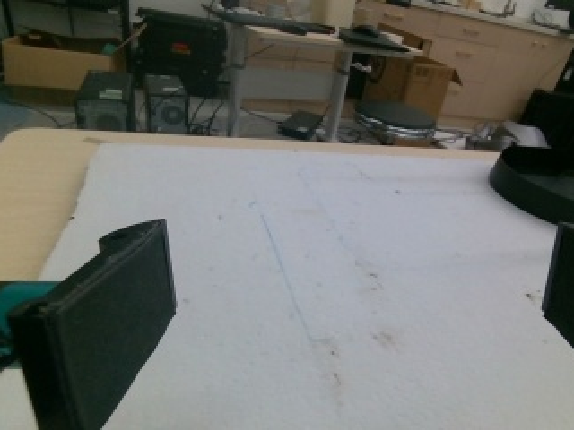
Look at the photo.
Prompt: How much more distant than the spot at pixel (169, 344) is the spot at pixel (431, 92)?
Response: 207 centimetres

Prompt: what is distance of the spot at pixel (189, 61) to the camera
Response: 269 centimetres

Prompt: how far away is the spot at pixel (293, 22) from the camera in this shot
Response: 157 centimetres

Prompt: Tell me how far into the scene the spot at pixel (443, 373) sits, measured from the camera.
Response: 20 centimetres

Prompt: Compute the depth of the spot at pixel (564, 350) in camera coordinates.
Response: 22 centimetres

